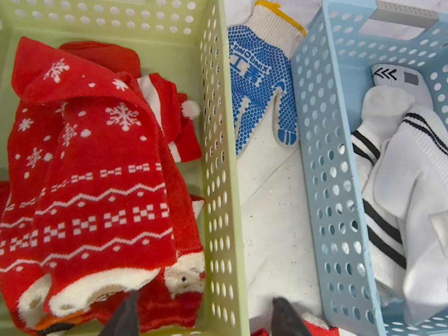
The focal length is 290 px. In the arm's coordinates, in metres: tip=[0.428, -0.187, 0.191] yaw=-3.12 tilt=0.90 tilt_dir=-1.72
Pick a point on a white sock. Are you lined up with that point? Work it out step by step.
White sock: pixel (397, 76)
Where the gripper would land if lowered vertically: (171, 299)
Gap right in the picture ≈ 0.270 m
Gap up in the picture ≈ 0.230 m
Picture right, in the arm's axes = (cos(yaw), sin(yaw)) = (cos(-3.12), sin(-3.12)) = (-1.000, -0.022)
Picture up, in the arm's axes = (-sin(yaw), cos(yaw)) = (0.022, -1.000)
Move = gap right × picture right + gap up × picture up = 0.270 × (-1.000, -0.022) + 0.230 × (0.022, -1.000) = (-0.265, -0.236) m
New position = tip + move = (0.428, -0.187) + (-0.265, -0.236) = (0.163, -0.423) m
Distance to move = √((-0.265)² + (-0.236)²) = 0.355 m
Lined up (within 0.02 m)? 0.355 ≥ 0.02, so no
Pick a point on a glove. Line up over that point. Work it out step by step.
Glove: pixel (265, 39)
Where the gripper would land if lowered vertically: (171, 299)
Gap right in the picture ≈ 0.102 m
Gap up in the picture ≈ 0.263 m
Picture right, in the arm's axes = (cos(yaw), sin(yaw)) = (cos(-3.12), sin(-3.12)) = (-1.000, -0.022)
Picture up, in the arm's axes = (-sin(yaw), cos(yaw)) = (0.022, -1.000)
Move = gap right × picture right + gap up × picture up = 0.102 × (-1.000, -0.022) + 0.263 × (0.022, -1.000) = (-0.096, -0.265) m
New position = tip + move = (0.428, -0.187) + (-0.096, -0.265) = (0.332, -0.452) m
Distance to move = √((-0.096)² + (-0.265)²) = 0.282 m
Lined up before the move (within 0.02 m)? 0.282 ≥ 0.02, so no
